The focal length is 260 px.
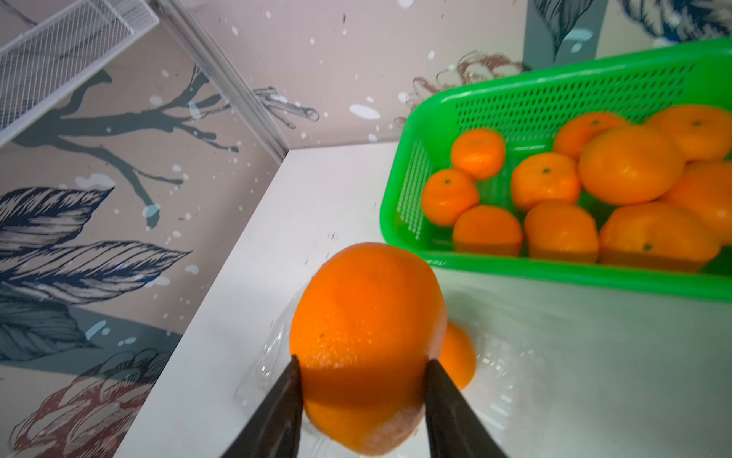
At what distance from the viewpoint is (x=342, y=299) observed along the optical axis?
9.0 cm

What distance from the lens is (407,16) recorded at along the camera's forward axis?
38.1 cm

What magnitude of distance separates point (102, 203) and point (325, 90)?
426 millimetres

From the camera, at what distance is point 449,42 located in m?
0.390

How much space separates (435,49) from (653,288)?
1.265 feet

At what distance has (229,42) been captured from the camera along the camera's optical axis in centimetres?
50.2

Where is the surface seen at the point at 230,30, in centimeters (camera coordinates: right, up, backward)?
(-25.1, 34.4, -48.2)

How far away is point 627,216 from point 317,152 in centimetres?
53.9

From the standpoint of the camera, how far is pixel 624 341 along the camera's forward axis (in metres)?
0.246

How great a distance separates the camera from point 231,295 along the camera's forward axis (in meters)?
0.474

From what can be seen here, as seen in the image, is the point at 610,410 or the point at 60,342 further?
the point at 60,342

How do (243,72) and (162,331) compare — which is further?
(243,72)

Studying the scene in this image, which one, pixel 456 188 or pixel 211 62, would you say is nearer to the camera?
pixel 456 188

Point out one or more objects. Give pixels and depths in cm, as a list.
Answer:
- orange (365, 301): 8.8 cm

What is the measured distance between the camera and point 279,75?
53.1 centimetres

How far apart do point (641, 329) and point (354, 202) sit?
0.392m

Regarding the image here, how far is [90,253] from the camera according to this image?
40.1 cm

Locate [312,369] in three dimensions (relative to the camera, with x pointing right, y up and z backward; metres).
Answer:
(-0.017, -0.044, -0.085)
